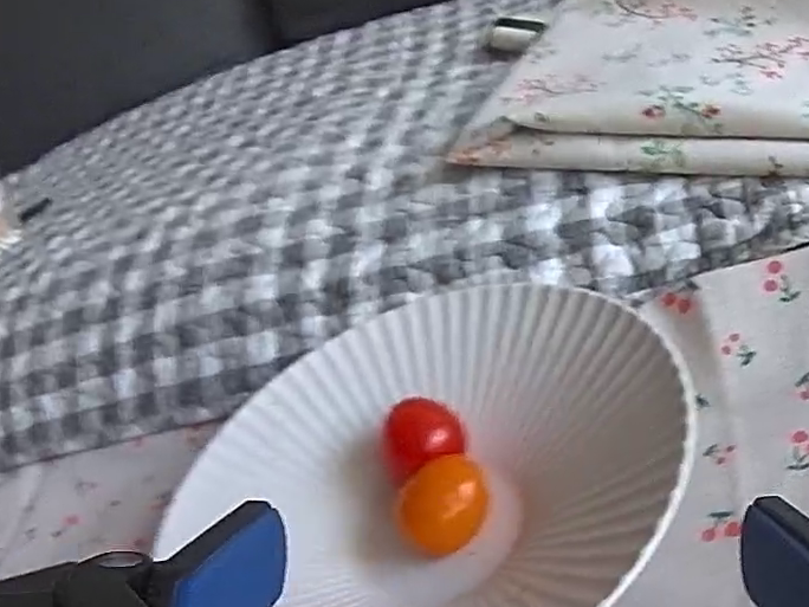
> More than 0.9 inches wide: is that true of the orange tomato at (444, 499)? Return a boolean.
true
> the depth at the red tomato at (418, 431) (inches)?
13 inches
